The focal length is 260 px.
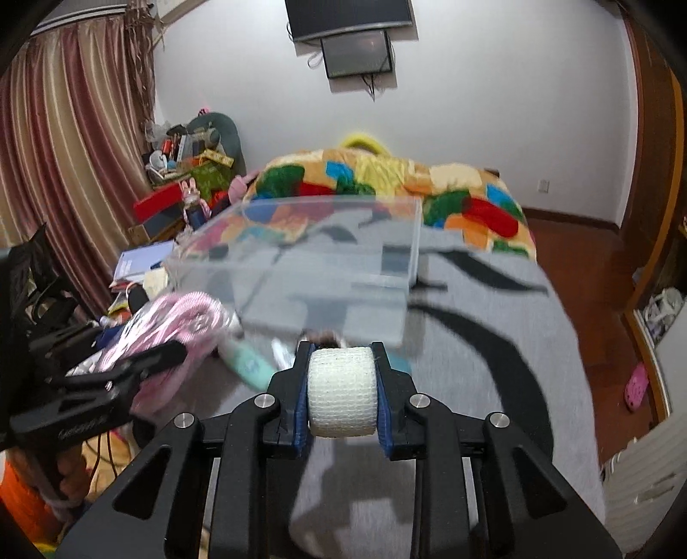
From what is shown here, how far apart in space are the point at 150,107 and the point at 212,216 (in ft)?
5.02

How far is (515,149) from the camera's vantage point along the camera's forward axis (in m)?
1.28

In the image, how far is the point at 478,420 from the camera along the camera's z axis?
2.76 inches

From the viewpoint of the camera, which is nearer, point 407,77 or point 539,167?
point 407,77

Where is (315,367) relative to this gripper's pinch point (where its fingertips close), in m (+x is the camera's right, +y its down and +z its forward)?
(-0.009, -0.006, -0.035)

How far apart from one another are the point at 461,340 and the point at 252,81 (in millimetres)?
1988

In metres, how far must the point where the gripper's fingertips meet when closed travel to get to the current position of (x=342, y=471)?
0.08

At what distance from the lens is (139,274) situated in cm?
75.2

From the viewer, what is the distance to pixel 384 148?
1.56 m

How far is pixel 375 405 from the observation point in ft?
0.28

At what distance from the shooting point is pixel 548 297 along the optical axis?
225 mm

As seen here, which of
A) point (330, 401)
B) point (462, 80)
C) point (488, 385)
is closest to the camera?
point (330, 401)

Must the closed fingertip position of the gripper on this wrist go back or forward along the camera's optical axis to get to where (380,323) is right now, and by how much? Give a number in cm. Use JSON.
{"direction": "forward", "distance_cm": 8.1}

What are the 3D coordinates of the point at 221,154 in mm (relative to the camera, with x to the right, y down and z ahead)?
(-815, -920, 1575)

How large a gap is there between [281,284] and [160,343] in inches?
4.26

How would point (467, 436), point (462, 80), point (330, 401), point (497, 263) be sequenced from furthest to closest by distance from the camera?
1. point (462, 80)
2. point (497, 263)
3. point (330, 401)
4. point (467, 436)

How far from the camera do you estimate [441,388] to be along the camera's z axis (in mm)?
177

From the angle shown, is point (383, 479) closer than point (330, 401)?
No

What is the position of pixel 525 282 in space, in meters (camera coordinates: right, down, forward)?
(0.217, -0.004, 0.251)

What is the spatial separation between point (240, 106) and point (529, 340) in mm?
2066

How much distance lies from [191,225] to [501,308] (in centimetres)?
130.3

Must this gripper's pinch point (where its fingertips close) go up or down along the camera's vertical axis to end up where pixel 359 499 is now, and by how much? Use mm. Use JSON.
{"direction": "down", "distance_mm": 93}

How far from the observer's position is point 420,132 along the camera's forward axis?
1.43 m

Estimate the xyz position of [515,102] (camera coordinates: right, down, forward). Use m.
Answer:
(1.107, -1.140, 1.070)

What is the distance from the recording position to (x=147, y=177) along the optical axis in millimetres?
1513

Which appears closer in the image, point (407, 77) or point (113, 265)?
point (407, 77)

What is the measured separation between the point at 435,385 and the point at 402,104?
66.36 inches
